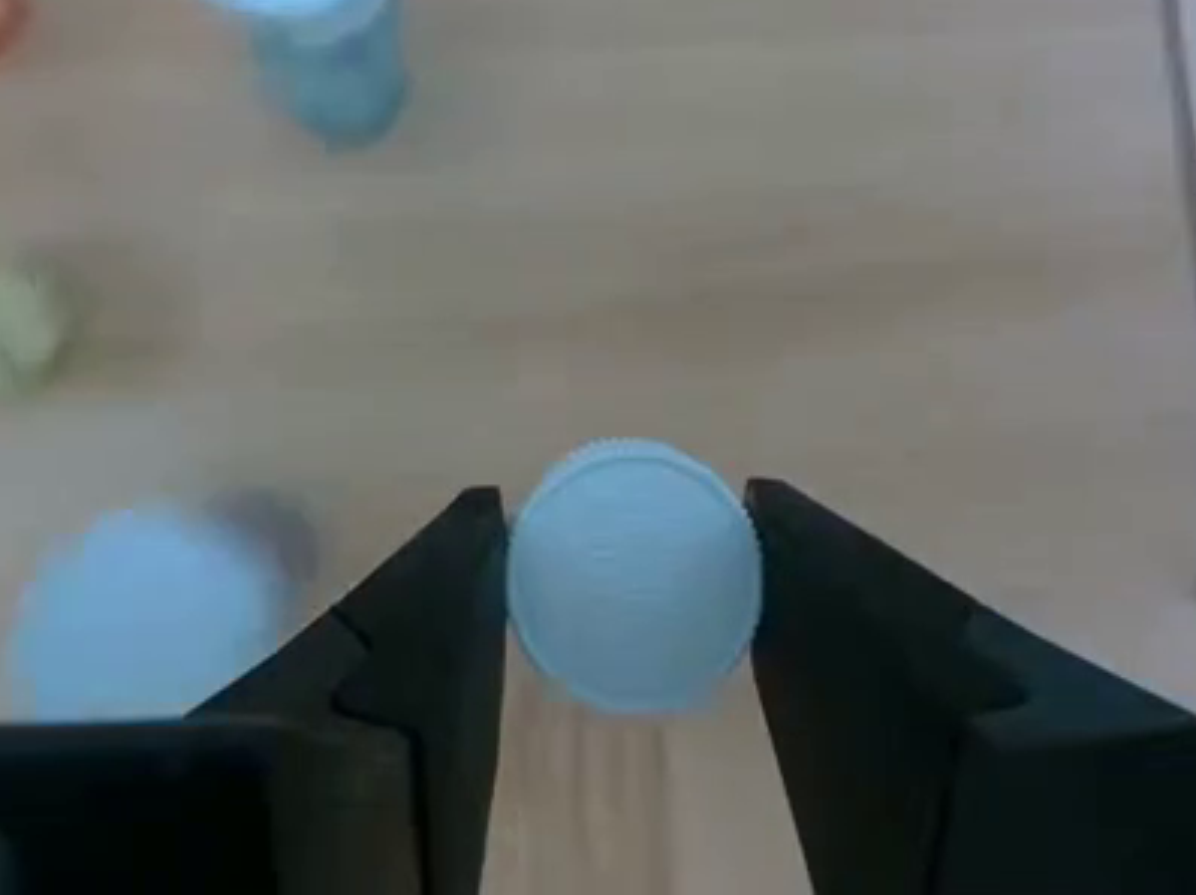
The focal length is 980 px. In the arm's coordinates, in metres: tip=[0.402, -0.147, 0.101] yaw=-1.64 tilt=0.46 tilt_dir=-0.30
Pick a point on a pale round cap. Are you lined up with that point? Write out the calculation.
Pale round cap: at (634, 543)
Where the gripper would land: (617, 532)
Gap right in the image ~ -0.001 m
Gap up in the image ~ 0.000 m
Image right, in the arm's axes = (cos(yaw), sin(yaw)) = (cos(-1.64), sin(-1.64)) = (-0.069, -0.998)
Image up, in the arm's axes = (-sin(yaw), cos(yaw)) = (0.998, -0.069)
Move = gap right * image right + gap up * image up = -0.001 * (-0.069, -0.998) + 0.000 * (0.998, -0.069) = (0.000, 0.001) m
Target = tip + move = (0.402, -0.147) + (0.000, 0.001) = (0.402, -0.146) m
Distance to move = sqrt(0.000**2 + 0.001**2) = 0.001 m
Lined up (within 0.02 m)? 0.001 < 0.02, so yes
